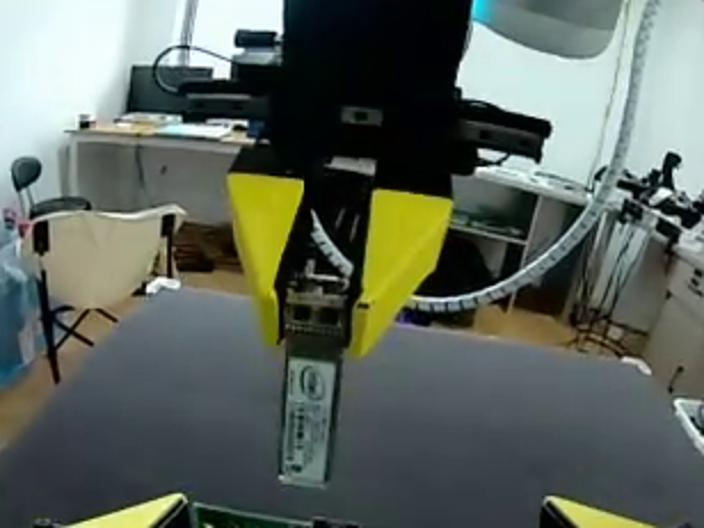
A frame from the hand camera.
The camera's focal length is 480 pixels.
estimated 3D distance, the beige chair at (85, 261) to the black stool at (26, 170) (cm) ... 112.9
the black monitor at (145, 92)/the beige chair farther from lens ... black monitor
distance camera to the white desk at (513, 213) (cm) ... 267.4
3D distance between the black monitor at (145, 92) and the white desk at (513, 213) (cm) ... 246.6
